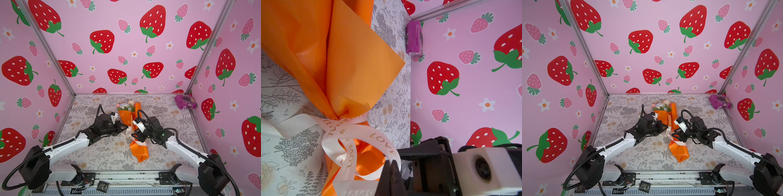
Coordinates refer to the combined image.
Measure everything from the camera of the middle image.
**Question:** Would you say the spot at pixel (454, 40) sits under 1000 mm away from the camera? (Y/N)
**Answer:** Y

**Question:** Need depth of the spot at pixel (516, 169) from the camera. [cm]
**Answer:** around 8.6 cm

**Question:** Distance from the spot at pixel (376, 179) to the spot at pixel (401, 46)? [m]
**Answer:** around 0.506 m

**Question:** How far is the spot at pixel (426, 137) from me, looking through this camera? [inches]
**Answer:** around 26.3 in

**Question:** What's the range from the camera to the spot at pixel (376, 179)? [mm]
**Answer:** around 207 mm

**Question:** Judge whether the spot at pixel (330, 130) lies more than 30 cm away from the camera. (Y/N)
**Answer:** N

